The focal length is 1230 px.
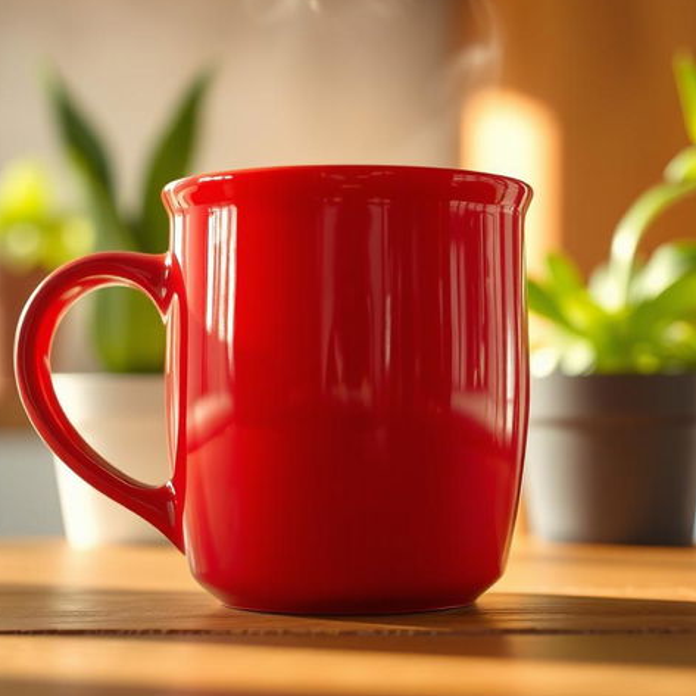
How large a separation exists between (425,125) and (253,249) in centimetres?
199

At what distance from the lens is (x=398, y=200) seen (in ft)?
1.27

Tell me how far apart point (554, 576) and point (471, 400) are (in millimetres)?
141

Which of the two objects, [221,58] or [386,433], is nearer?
[386,433]

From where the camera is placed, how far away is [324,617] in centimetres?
39

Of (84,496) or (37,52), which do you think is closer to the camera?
(84,496)

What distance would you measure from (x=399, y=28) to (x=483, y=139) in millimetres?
418

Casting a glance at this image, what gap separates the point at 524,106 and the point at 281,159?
1.95 feet

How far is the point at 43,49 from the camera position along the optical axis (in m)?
2.31

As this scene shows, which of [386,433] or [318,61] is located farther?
[318,61]

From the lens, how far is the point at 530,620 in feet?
1.26

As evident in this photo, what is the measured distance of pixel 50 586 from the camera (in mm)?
479

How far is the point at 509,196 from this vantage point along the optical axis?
41 cm

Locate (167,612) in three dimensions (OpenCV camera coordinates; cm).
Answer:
(-6, 9, 40)

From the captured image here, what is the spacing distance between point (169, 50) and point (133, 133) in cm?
17

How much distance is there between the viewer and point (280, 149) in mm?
2323

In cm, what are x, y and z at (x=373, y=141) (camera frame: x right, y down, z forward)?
(5, -39, 233)

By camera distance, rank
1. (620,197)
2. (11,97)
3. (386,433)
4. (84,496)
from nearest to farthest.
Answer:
1. (386,433)
2. (84,496)
3. (620,197)
4. (11,97)

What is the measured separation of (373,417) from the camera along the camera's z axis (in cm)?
38

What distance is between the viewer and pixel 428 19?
2.32 metres

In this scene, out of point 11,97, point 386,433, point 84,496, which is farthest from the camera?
point 11,97

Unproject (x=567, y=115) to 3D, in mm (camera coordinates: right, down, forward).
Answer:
(330, -349, 1833)

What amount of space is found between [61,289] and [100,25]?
2.01 m
